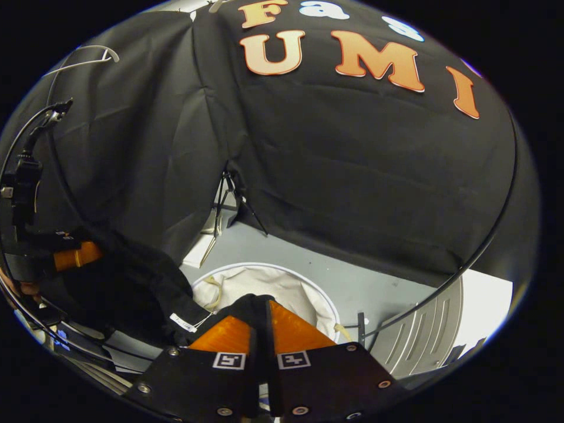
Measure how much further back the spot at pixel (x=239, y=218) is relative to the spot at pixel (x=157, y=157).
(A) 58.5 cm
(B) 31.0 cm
(B)
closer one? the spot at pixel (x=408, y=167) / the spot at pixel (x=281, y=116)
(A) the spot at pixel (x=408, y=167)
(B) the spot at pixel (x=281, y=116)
(A)
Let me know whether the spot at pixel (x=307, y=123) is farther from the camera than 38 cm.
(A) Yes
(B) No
(A)
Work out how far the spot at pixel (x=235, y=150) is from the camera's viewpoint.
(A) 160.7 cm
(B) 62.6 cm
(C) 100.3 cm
(C)
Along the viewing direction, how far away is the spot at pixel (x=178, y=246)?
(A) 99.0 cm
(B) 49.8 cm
(A)
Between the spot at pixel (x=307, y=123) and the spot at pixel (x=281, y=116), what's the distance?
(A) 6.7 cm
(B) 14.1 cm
(B)
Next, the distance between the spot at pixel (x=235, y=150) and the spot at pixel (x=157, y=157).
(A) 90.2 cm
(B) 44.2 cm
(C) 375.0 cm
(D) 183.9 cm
(B)
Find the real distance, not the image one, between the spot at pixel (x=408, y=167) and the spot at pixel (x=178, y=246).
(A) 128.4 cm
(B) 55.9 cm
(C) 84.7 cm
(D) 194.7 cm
(A)
